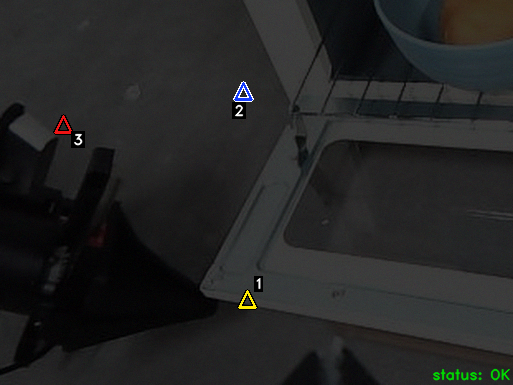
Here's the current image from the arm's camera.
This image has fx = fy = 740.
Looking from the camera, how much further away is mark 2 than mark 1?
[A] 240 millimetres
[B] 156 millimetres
[B]
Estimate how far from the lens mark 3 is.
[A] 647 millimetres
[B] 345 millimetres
[A]
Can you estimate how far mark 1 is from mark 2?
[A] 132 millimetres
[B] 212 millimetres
[B]
